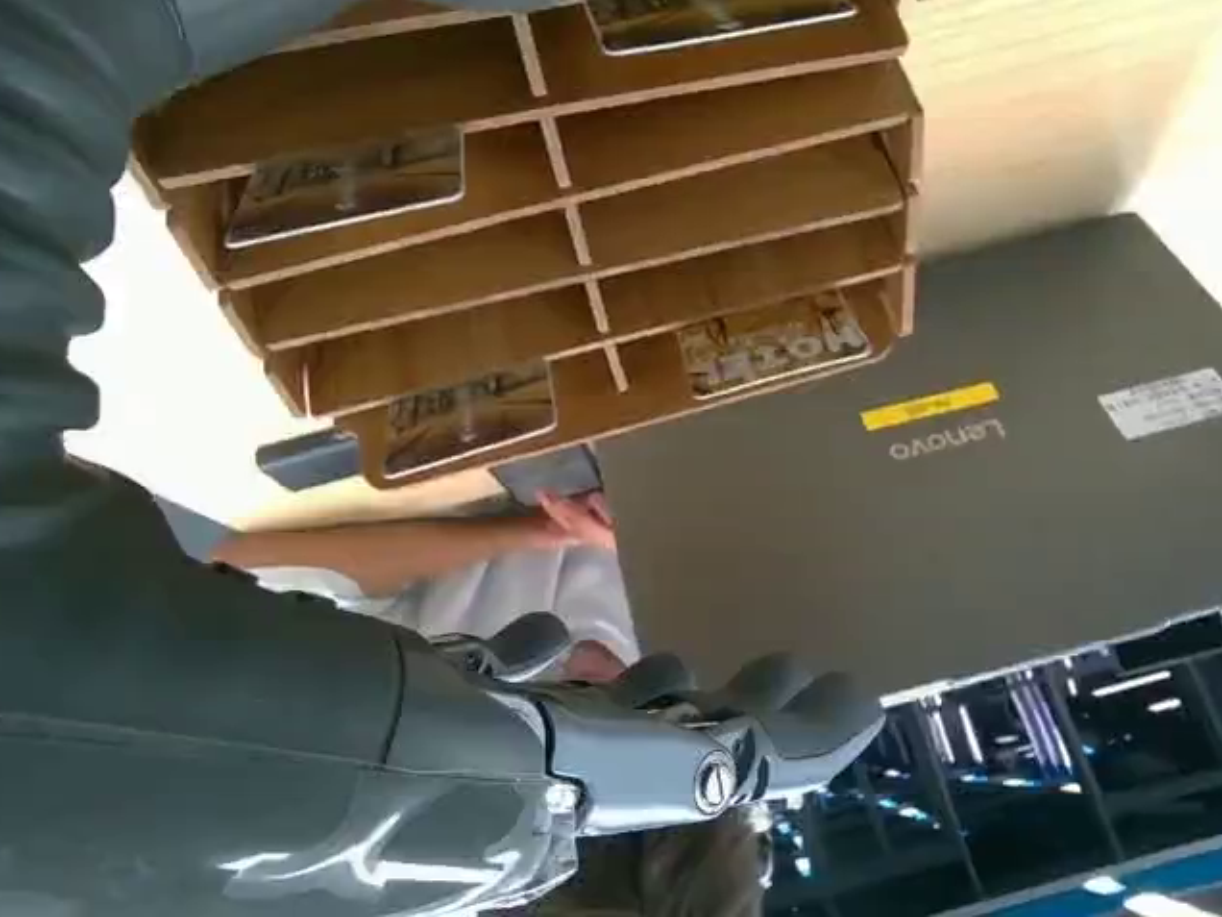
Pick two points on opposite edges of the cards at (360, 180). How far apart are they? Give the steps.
Real size ≈ 5.6 cm
Opposite edges: (233, 208), (462, 159)
Size in pixels = √((462 − 233)² + (208 − 159)²) = 234 px
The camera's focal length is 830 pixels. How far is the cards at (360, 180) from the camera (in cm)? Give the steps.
Distance = focal length × real size / size in pixels = 830 × 5.6 / 234 = 19.9 cm
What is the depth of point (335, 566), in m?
0.625
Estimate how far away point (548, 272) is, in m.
0.245
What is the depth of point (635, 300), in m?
0.266
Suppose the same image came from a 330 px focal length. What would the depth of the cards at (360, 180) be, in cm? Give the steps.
Distance = focal length × real size / size in pixels = 330 × 5.6 / 234 = 7.9 cm
